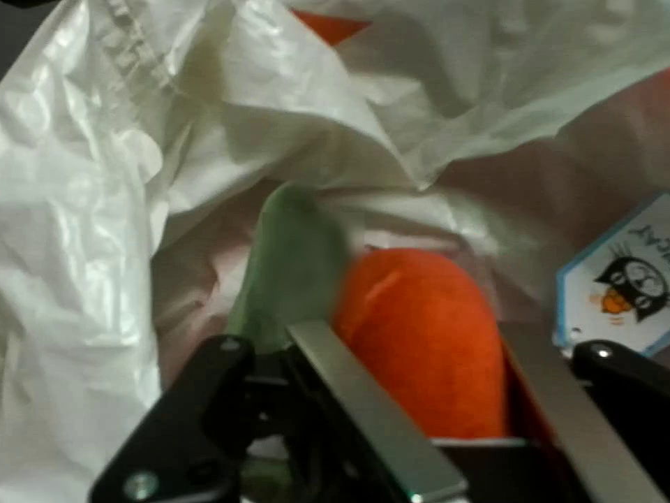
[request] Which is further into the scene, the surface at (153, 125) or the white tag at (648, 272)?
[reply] the surface at (153, 125)
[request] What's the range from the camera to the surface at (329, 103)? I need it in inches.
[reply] 7.2 in
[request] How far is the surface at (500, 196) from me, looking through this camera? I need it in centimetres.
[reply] 17.9 cm
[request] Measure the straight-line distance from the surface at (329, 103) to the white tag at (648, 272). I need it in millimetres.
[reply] 116 mm
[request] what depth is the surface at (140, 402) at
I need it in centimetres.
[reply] 14.0 cm
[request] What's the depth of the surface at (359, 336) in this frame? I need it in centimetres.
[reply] 12.5 cm
